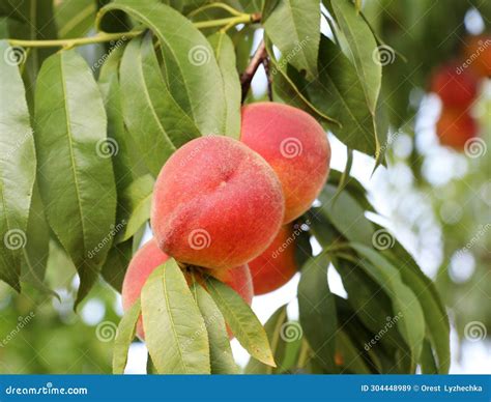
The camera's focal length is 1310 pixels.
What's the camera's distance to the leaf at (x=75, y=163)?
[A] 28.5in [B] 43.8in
A
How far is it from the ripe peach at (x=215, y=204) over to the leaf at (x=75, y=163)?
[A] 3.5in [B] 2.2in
A
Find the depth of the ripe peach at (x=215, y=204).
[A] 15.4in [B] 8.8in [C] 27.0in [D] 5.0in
C
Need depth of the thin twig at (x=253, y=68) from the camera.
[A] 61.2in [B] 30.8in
B
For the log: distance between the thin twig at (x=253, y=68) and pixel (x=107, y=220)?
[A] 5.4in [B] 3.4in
A
